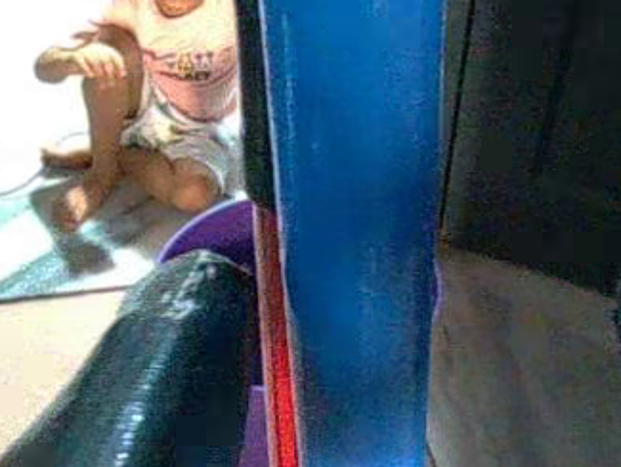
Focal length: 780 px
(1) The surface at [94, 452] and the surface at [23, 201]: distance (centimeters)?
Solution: It's about 130.6 cm.
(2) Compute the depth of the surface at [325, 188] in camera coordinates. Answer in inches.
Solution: It's roughly 3.4 in from the lens.
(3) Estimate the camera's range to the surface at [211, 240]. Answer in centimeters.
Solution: Estimated at 83.1 cm.
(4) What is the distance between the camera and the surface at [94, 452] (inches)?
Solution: 2.5 in, roughly.
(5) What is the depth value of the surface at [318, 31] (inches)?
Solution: It's about 3.3 in away.
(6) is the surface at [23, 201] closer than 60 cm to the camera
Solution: no
